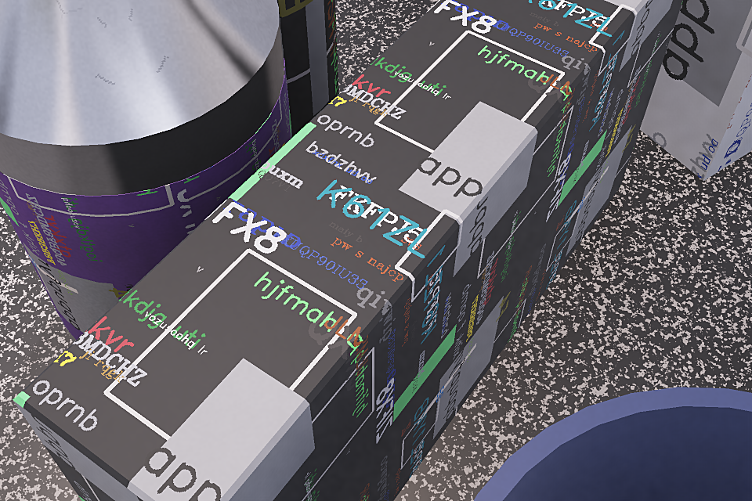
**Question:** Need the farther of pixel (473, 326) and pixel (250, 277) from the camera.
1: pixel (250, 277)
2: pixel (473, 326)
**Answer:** 2

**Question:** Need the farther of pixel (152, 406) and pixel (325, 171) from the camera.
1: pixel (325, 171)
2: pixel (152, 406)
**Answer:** 1

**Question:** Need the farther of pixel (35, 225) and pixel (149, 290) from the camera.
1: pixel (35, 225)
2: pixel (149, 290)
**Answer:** 1

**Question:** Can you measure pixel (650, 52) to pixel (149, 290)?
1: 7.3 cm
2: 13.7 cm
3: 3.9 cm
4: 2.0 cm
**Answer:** 2

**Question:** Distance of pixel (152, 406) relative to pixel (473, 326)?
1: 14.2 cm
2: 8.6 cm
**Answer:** 2

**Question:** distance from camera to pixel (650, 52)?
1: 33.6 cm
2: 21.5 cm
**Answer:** 2

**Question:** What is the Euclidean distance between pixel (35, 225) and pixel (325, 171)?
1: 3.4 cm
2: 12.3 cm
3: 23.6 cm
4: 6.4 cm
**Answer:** 4

